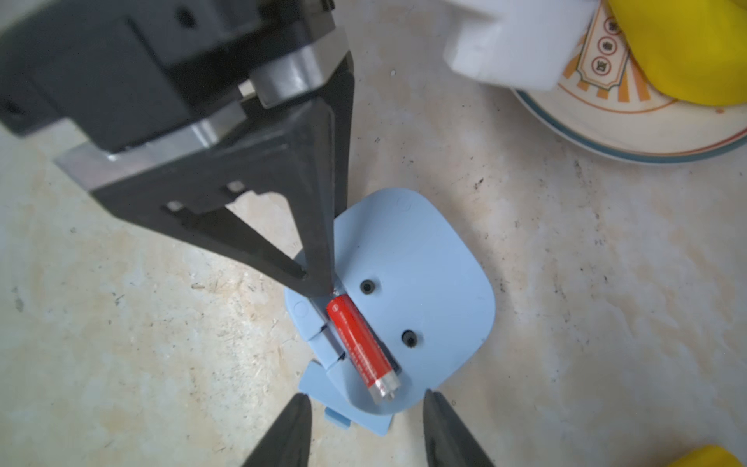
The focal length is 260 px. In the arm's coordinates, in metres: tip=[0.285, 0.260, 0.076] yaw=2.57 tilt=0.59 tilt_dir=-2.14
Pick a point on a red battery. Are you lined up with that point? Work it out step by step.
Red battery: pixel (360, 344)
Where the gripper would land: (370, 374)
Error right in the image ≈ -0.005 m
Error up in the image ≈ 0.012 m
Image right, in the arm's axes = (cos(yaw), sin(yaw)) = (cos(2.57), sin(2.57)) = (-0.841, 0.541)
Image up, in the arm's axes = (-sin(yaw), cos(yaw)) = (-0.541, -0.841)
Move = error right · image right + error up · image up = -0.005 · (-0.841, 0.541) + 0.012 · (-0.541, -0.841) = (-0.002, -0.013) m
Goal = tip + move = (0.285, 0.260) + (-0.002, -0.013) = (0.283, 0.247) m
Distance to move = √((-0.002)² + (-0.013)²) = 0.013 m
Lined up (within 0.02 m)? 0.013 < 0.02, so yes
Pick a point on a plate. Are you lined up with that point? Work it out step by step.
Plate: pixel (607, 133)
Where the gripper would land: (370, 374)
Error right in the image ≈ 0.137 m
Error up in the image ≈ 0.121 m
Image right, in the arm's axes = (cos(yaw), sin(yaw)) = (cos(2.57), sin(2.57)) = (-0.841, 0.541)
Image up, in the arm's axes = (-sin(yaw), cos(yaw)) = (-0.541, -0.841)
Move = error right · image right + error up · image up = 0.137 · (-0.841, 0.541) + 0.121 · (-0.541, -0.841) = (-0.181, -0.028) m
Goal = tip + move = (0.285, 0.260) + (-0.181, -0.028) = (0.104, 0.232) m
Distance to move = √((-0.181)² + (-0.028)²) = 0.183 m
Lined up (within 0.02 m)? 0.183 ≥ 0.02, so no
